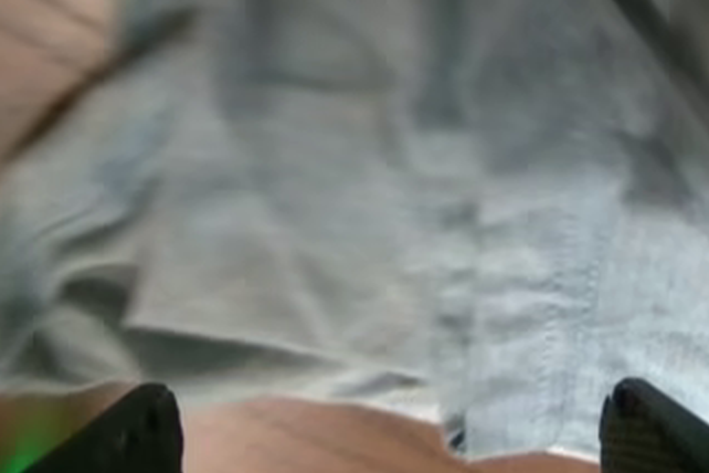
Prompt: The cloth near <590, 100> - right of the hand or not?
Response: Yes

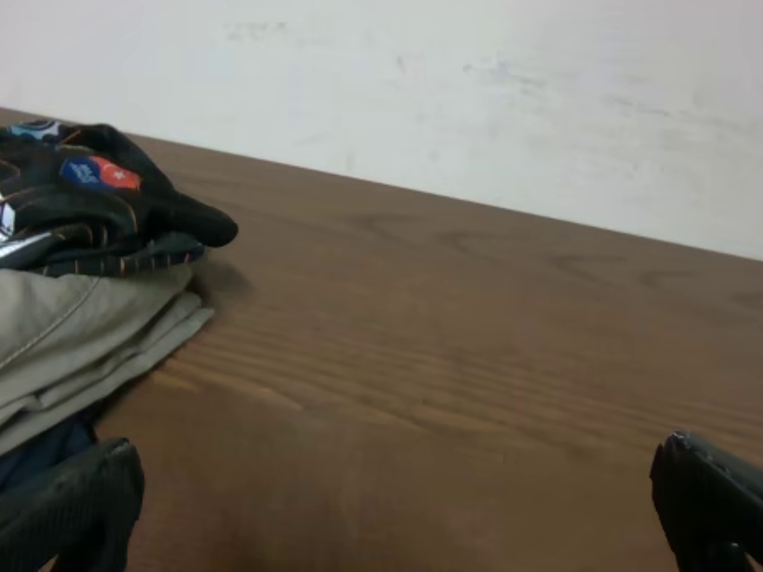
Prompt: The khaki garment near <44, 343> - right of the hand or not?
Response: No

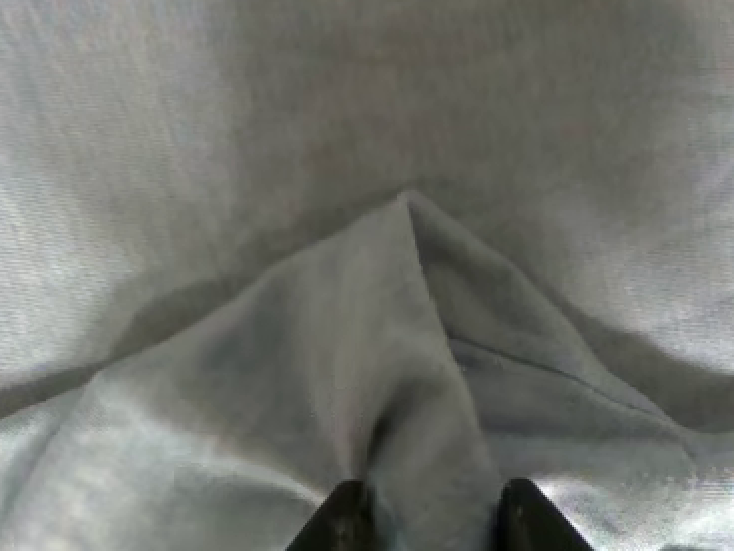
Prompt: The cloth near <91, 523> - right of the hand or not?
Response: No

